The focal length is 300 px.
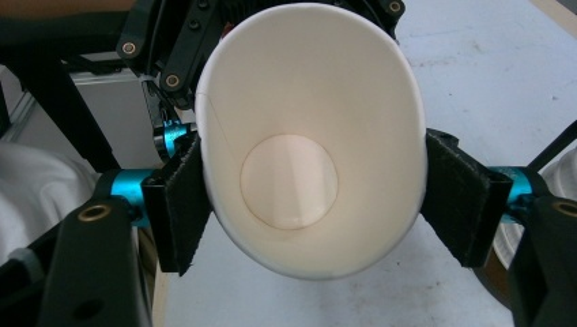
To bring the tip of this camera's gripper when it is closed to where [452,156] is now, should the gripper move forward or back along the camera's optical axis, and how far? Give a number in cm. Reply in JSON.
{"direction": "back", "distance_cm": 3.0}

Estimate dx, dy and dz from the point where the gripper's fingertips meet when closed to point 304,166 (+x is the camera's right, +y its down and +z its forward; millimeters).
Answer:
(-1, -4, 39)

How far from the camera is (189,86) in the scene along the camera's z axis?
11.8 cm

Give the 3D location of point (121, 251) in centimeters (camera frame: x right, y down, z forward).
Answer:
(-3.3, 1.7, 5.7)

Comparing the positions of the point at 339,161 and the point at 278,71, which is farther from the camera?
the point at 339,161

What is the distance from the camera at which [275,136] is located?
6.18 inches

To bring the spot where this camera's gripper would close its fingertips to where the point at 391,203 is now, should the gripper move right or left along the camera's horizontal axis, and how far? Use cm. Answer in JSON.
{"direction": "right", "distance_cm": 2.6}

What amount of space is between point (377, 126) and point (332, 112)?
27 mm

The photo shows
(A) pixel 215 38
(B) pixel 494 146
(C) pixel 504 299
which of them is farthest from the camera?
(B) pixel 494 146

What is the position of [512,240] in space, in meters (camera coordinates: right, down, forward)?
(0.155, 0.054, 0.203)

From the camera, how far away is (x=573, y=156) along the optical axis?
16.2cm

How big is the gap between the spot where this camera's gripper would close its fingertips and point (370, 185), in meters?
0.024

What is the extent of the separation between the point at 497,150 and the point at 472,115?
4.9cm

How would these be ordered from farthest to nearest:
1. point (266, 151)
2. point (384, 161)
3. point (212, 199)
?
point (266, 151) → point (384, 161) → point (212, 199)

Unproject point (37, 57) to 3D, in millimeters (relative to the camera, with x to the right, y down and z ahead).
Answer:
(-304, -127, 356)

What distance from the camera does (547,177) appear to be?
0.177 m

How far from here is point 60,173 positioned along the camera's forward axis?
312mm

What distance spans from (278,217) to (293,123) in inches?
1.86

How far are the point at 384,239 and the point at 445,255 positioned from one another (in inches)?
6.93

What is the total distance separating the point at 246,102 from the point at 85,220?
0.231ft

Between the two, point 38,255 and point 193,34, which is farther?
point 193,34

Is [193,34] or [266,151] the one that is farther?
[266,151]

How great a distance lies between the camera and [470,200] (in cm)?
7.6

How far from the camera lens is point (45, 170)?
0.310 meters

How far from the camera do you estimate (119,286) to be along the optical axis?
5.0cm

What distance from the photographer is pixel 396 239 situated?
0.297ft

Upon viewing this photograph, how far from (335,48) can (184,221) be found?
0.076 m
